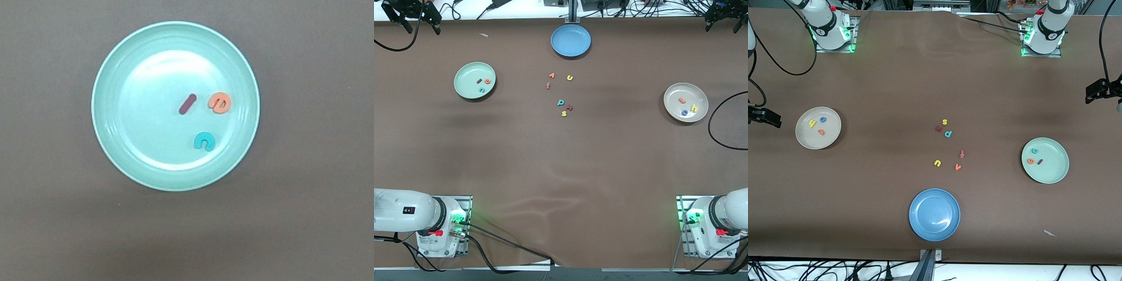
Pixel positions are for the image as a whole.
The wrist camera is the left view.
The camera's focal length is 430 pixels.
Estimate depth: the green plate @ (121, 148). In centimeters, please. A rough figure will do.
53 cm

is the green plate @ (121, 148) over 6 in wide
Yes

